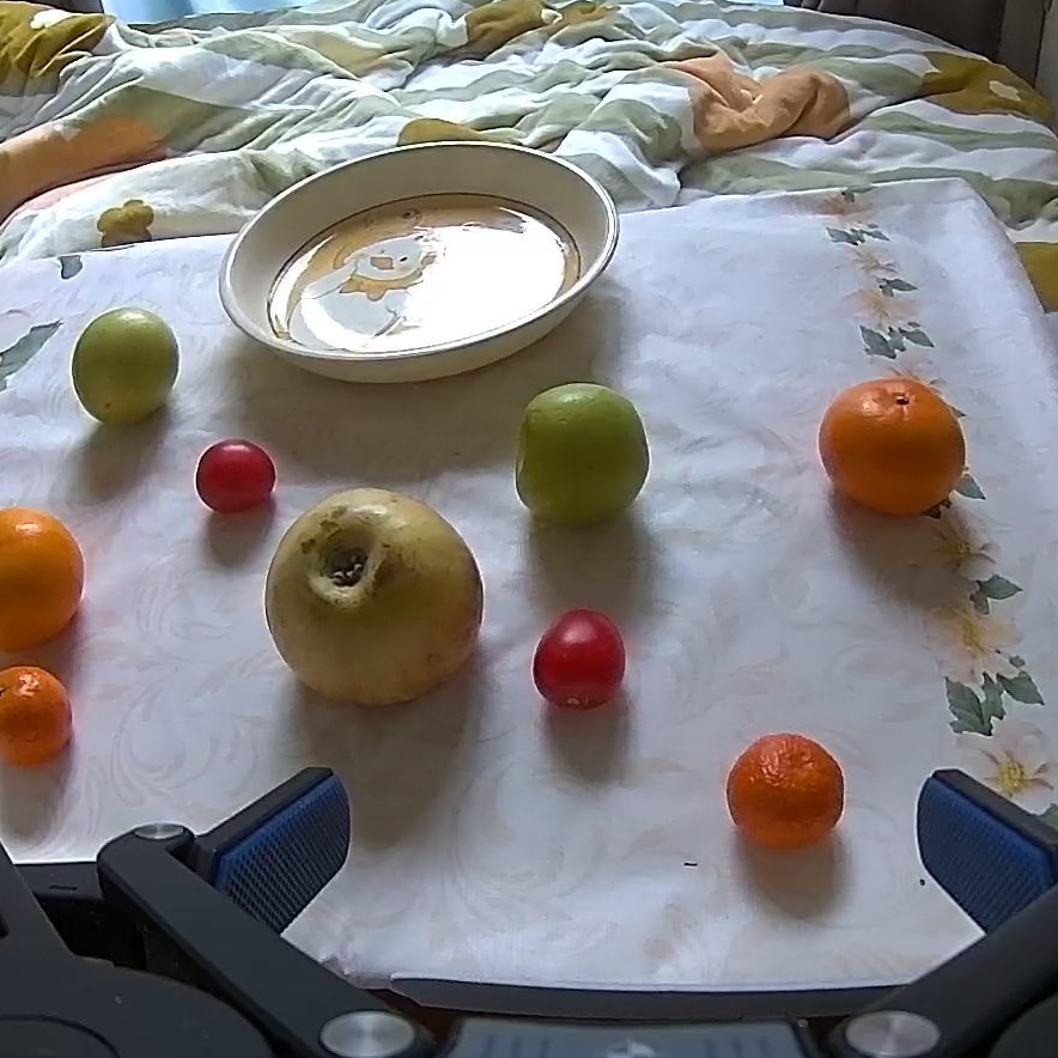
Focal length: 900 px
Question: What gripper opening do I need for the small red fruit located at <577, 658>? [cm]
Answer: 2.9 cm

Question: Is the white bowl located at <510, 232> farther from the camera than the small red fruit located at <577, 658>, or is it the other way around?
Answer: the white bowl

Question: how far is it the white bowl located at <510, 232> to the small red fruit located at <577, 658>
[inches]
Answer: 10.7 in

